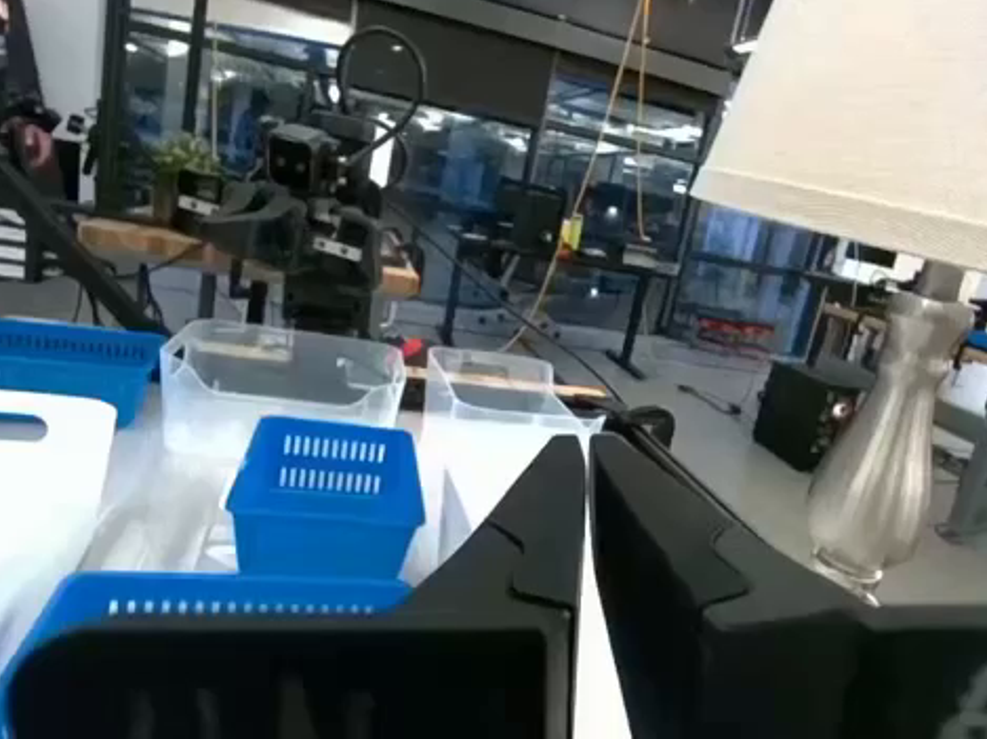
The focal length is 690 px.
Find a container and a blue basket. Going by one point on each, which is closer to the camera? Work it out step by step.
Container: pixel (247, 371), depth ≈ 60.6 cm
Blue basket: pixel (325, 495), depth ≈ 51.5 cm
Comparison: 51.5 < 60.6
Closer to the camera: blue basket
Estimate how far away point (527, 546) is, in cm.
6.9
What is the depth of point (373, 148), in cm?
61.1
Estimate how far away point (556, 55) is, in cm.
449.6
